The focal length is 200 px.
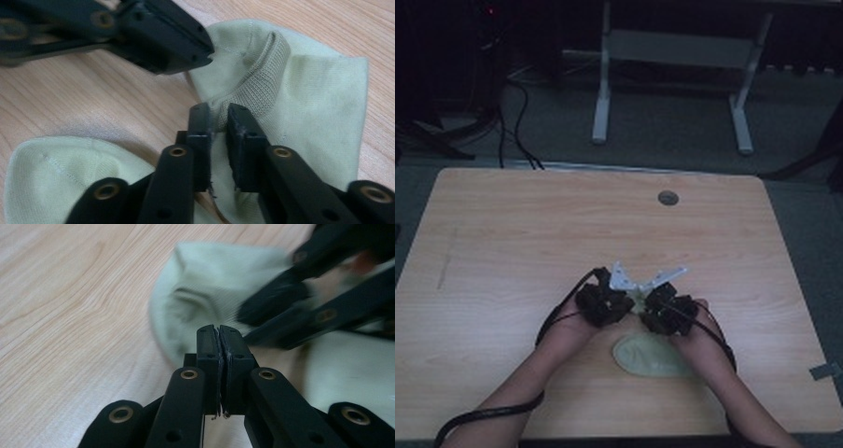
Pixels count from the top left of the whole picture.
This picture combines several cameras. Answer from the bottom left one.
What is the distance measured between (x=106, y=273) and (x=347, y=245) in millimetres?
157

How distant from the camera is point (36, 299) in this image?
5.93 inches

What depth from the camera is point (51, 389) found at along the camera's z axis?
121mm

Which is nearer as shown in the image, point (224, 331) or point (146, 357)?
point (224, 331)

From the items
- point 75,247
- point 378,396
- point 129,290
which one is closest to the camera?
point 378,396

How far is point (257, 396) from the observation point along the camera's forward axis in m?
0.06

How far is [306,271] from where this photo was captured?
0.336 feet

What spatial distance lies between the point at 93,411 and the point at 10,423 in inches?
1.83

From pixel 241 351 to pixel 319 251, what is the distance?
65mm

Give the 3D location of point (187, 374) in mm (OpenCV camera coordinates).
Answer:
(-3, 14, 72)

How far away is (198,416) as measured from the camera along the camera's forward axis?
52mm

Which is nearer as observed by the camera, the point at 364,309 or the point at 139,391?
the point at 364,309

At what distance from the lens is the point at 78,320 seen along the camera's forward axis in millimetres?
142

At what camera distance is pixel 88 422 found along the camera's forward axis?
11.3 centimetres

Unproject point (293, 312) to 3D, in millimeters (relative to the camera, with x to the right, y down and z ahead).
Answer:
(48, -12, 100)

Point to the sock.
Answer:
(209, 294)

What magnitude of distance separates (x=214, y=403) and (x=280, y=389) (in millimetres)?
26

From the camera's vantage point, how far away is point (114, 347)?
0.436 ft
